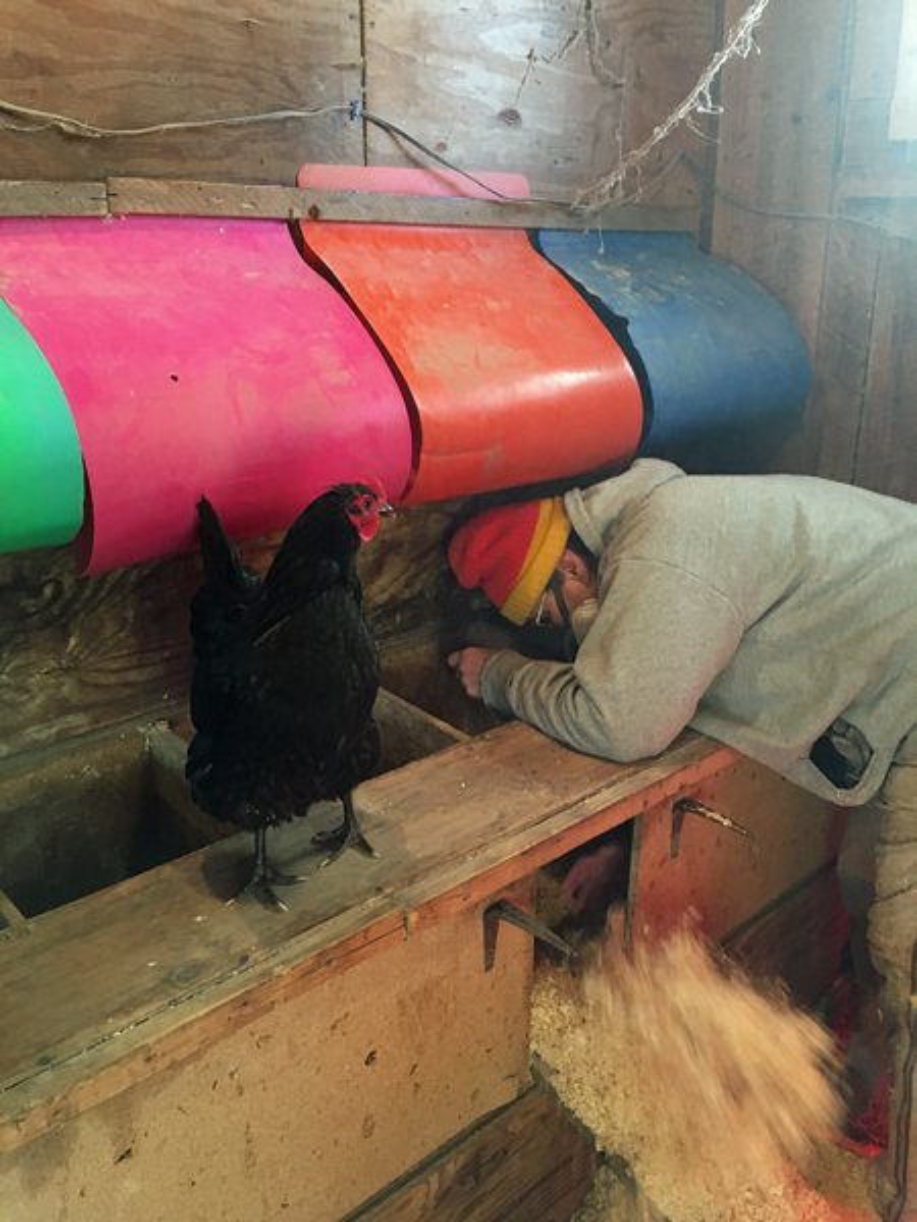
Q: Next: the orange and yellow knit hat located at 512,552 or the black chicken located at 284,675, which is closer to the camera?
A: the black chicken
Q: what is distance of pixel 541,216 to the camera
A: 244.6cm
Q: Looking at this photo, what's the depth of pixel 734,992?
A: 242.6cm
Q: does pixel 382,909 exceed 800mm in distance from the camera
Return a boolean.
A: true
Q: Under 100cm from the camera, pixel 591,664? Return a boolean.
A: false
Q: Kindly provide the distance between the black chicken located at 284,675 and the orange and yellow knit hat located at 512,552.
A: 71.6cm
